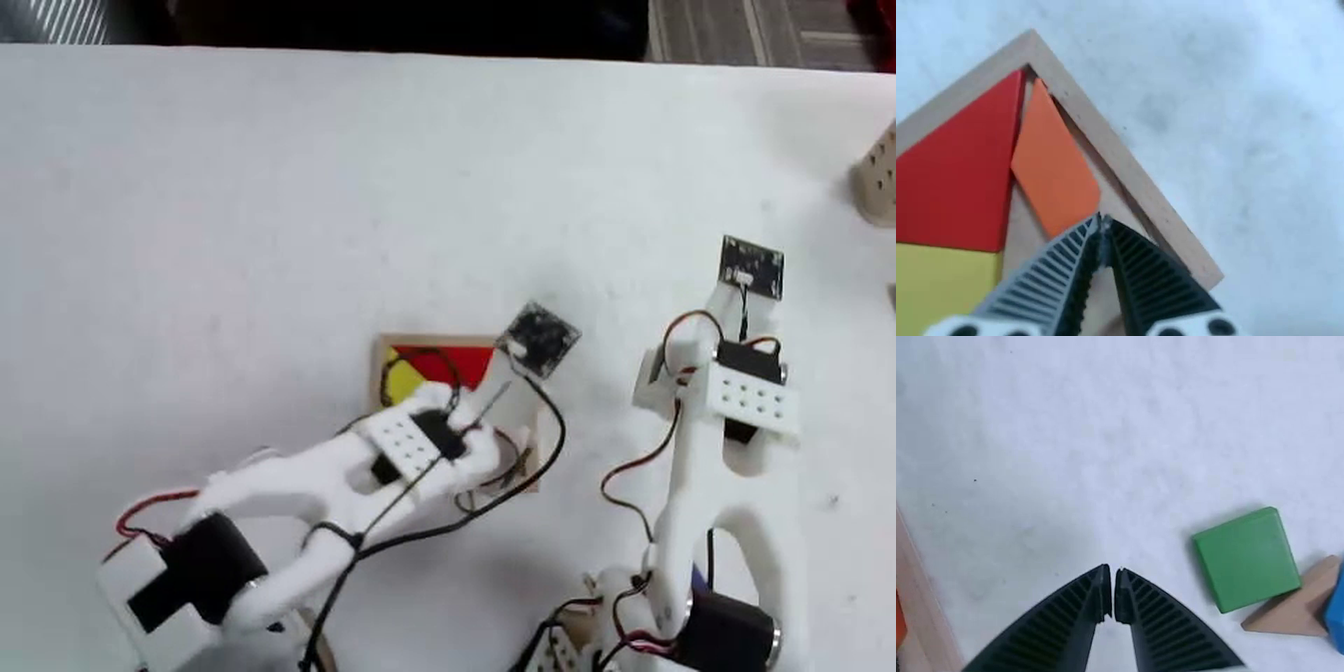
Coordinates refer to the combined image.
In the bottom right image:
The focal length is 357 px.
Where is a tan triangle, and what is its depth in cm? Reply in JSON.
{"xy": [1296, 608], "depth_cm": 16.0}
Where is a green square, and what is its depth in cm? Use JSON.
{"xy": [1245, 559], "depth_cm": 15.4}
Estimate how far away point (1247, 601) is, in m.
0.158
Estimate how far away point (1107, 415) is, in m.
0.155
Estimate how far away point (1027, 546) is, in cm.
16.9
